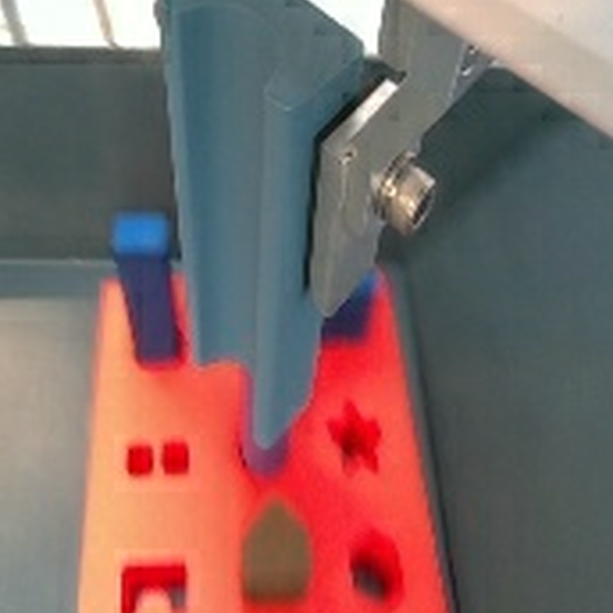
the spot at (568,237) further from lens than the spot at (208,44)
yes

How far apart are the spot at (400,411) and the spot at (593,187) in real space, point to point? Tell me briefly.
The distance is about 18.8cm.

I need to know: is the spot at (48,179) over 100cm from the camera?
no

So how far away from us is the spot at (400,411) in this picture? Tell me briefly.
Close to 41.6cm.

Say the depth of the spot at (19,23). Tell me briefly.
The spot at (19,23) sits about 47.2cm away.

